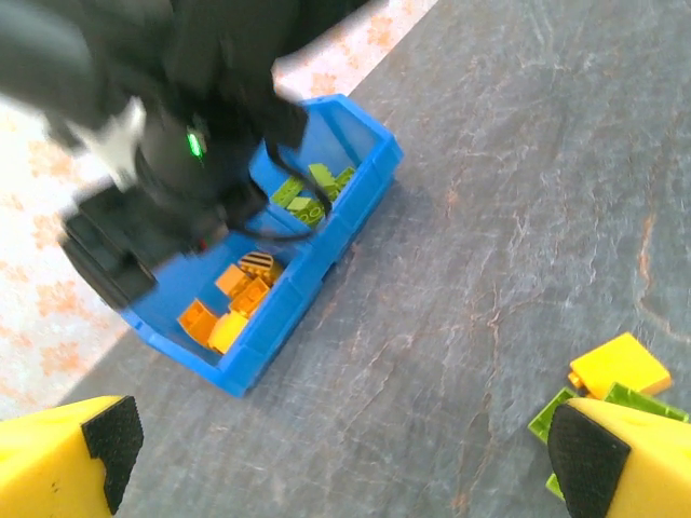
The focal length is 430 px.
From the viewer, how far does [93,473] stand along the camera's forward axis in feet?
0.25

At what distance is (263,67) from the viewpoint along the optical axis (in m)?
0.14

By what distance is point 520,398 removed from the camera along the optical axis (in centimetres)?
27.5

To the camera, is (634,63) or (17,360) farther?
(17,360)

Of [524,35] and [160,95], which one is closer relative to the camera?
[160,95]

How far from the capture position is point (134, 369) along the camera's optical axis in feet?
1.80

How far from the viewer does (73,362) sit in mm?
618

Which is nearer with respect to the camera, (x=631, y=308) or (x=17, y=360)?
(x=631, y=308)

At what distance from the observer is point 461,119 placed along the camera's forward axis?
0.50 metres

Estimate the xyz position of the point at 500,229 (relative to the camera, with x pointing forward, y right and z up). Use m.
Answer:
(0.367, 0.139, 0.027)

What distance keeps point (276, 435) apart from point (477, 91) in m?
0.45

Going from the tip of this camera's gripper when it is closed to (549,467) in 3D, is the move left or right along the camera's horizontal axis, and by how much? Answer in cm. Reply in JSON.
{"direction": "right", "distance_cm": 12.0}

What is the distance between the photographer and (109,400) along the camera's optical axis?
8.4 centimetres

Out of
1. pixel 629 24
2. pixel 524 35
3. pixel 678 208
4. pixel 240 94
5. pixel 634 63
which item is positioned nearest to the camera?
pixel 240 94

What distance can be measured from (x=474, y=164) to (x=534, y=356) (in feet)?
0.73

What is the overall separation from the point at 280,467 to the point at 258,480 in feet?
0.07

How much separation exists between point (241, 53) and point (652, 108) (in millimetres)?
375

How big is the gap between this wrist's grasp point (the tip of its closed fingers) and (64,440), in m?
0.05

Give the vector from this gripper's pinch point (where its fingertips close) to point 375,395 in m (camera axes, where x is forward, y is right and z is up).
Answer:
(0.241, 0.026, -0.072)

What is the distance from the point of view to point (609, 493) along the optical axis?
75 millimetres

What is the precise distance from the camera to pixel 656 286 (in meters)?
0.27

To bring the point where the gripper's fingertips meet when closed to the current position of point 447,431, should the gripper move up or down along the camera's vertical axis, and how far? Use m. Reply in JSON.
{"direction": "down", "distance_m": 0.082}

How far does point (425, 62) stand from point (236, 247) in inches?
15.44

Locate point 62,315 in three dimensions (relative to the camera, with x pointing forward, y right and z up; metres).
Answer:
(0.589, -0.390, -0.078)

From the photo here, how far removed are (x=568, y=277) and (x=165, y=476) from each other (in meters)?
0.40

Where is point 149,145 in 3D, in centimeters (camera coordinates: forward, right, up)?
(19.7, -8.9, 5.4)

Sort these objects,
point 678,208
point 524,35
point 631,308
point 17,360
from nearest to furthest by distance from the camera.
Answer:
1. point 631,308
2. point 678,208
3. point 524,35
4. point 17,360
